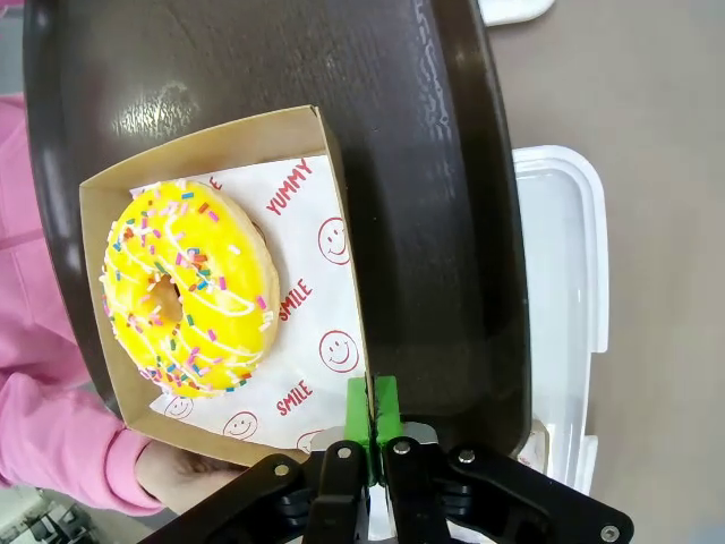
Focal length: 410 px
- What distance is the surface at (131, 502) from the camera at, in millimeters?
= 249
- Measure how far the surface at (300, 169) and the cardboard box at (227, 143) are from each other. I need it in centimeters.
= 3.0
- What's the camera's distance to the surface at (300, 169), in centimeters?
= 15.2
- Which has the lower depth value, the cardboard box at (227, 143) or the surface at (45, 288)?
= cardboard box at (227, 143)
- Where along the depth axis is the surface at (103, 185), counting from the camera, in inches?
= 6.8
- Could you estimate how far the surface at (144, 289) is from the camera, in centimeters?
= 15.6
